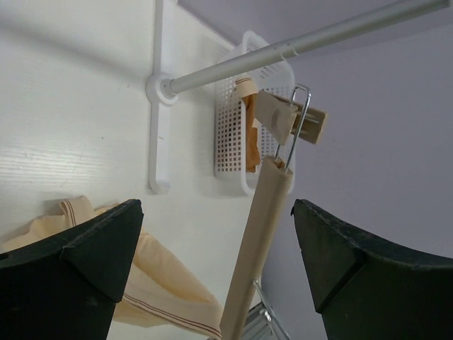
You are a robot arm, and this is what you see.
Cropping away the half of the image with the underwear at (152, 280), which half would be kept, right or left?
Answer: right
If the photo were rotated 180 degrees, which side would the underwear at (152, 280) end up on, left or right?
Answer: right
